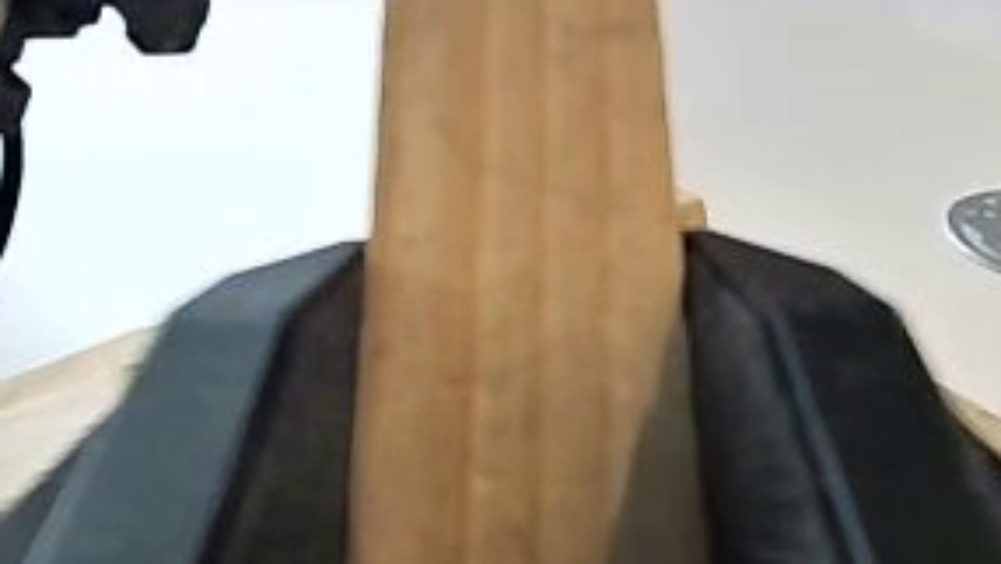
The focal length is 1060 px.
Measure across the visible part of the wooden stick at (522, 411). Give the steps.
True span: about 2.6 cm
Endpoints: (358, 411), (684, 411)
Apparent span = 684 - 358 = 326 px
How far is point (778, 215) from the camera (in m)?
0.359
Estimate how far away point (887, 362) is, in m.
0.070
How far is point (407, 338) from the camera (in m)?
0.089
